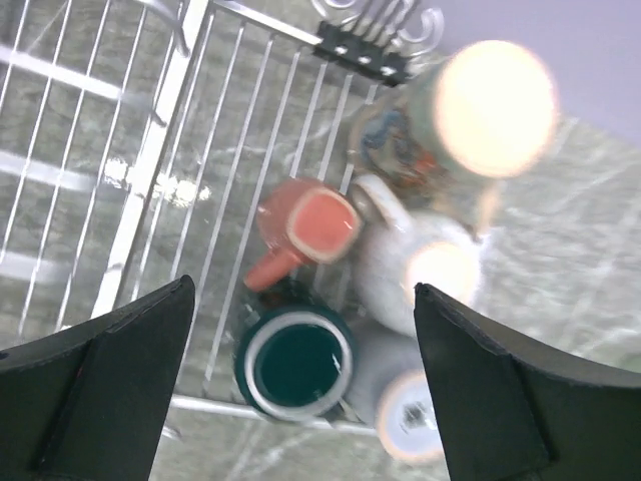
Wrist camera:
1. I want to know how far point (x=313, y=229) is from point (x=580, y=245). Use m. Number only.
0.389
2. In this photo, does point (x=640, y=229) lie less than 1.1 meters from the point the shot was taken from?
yes
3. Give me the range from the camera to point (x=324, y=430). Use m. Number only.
0.404
